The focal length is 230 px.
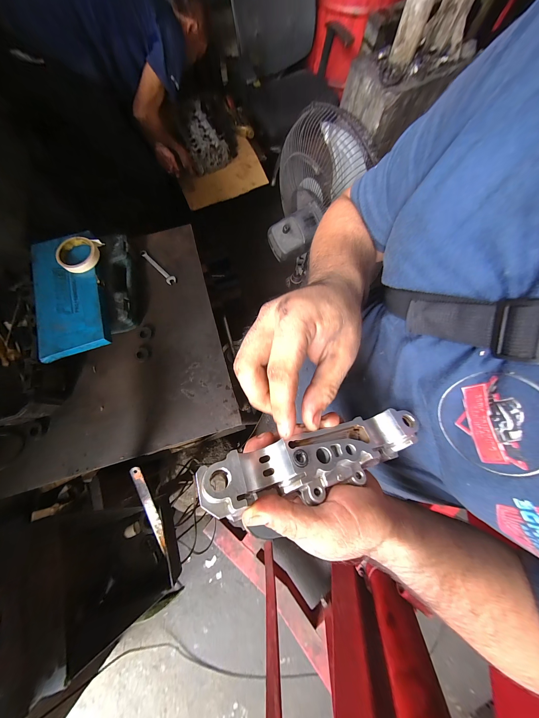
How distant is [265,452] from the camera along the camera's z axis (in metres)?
0.172

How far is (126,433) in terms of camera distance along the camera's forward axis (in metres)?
0.555

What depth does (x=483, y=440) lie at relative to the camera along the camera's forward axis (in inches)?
6.63

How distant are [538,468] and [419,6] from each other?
186.6 centimetres

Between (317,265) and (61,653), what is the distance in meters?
0.480

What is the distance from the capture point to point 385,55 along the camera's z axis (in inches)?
47.31

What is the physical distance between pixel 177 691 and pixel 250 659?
37.2 centimetres

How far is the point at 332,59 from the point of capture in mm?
1504

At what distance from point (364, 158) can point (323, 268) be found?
1.377 feet

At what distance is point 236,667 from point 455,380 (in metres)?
1.833

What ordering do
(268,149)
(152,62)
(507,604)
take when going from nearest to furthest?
(507,604)
(152,62)
(268,149)

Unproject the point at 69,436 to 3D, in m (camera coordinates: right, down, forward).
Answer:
(-0.484, 0.187, 0.553)

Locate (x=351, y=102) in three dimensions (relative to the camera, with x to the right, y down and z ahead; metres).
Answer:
(0.437, -1.374, 1.223)

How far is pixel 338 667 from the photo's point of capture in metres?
0.553

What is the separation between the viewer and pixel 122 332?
1.982 feet

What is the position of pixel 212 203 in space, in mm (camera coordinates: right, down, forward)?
(-380, -1037, 1514)

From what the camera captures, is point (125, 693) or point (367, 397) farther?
point (125, 693)

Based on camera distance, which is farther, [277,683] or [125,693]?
[125,693]

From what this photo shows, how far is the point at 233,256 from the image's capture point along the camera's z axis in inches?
59.08

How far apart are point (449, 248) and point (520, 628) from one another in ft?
1.001

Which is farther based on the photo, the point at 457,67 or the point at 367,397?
the point at 457,67

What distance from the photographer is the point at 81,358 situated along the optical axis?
1.900 ft

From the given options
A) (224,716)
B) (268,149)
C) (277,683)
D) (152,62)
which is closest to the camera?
(277,683)
